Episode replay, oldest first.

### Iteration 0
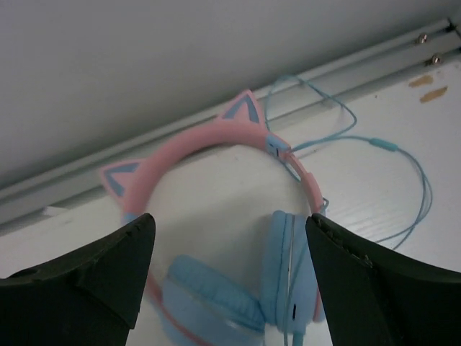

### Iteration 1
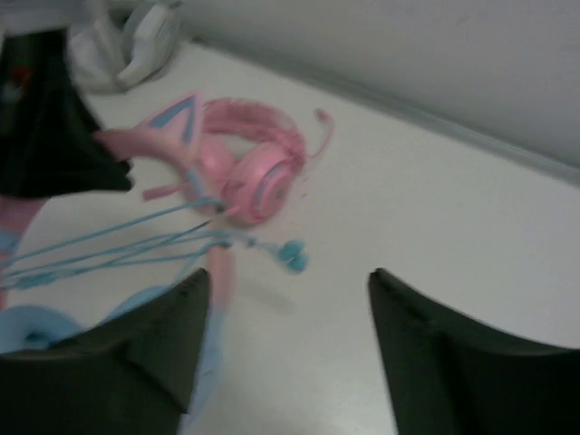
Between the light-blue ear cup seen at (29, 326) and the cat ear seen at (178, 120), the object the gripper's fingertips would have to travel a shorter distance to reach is the cat ear.
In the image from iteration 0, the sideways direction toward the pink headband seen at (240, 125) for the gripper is right.
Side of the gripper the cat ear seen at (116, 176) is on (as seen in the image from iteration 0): left
